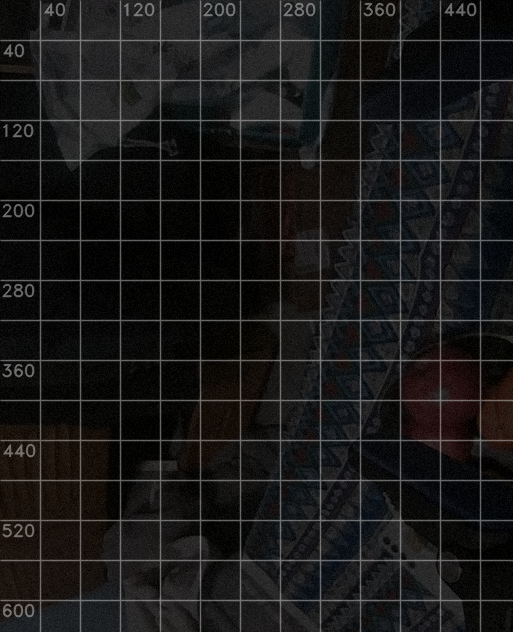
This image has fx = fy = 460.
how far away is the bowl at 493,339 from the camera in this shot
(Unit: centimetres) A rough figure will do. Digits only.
33
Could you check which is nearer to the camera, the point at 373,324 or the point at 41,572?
point at 373,324
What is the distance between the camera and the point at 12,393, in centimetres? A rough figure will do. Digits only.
58
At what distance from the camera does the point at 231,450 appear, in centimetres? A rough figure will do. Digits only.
108
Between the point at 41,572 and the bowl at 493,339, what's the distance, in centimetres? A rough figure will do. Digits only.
110
